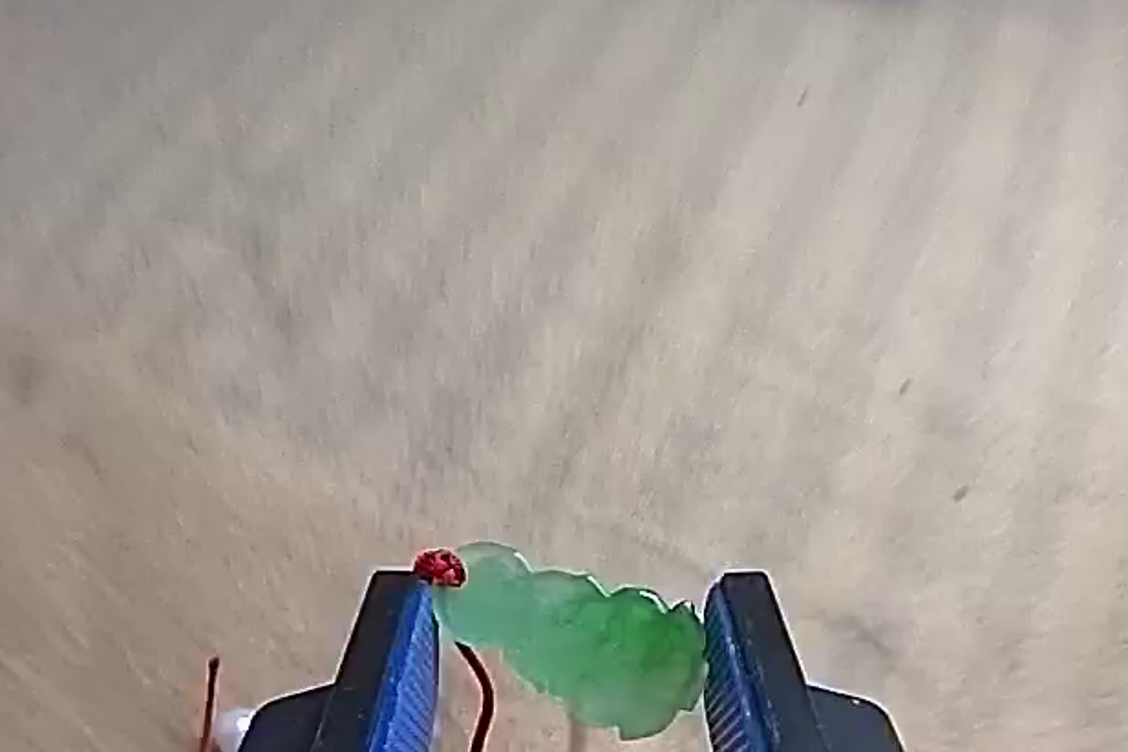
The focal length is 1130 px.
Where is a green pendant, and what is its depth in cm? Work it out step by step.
Position in the image: (617, 654)
Edge pixels: (550, 693), (593, 579)
Size in pixels = √((593 − 550)² + (693 − 579)²) = 122 px
Real size ≈ 1.3 cm
Depth = focal length × real size ÷ size in pixels = 1130 × 1.3 ÷ 122 = 12.0 cm
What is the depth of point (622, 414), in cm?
20.4
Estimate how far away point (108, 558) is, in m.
0.20
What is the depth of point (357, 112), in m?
0.25
